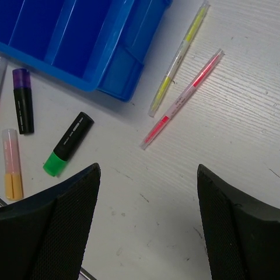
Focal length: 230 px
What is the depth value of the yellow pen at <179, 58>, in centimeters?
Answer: Close to 28.1 cm.
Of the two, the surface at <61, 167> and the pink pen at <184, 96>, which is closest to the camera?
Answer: Going with the pink pen at <184, 96>.
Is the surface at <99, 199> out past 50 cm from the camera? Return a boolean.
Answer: False
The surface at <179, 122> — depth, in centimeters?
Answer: 28.3 cm from the camera.
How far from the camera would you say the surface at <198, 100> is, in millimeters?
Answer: 274 mm.
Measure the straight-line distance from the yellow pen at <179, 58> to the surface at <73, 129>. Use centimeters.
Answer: About 17.6 cm apart.
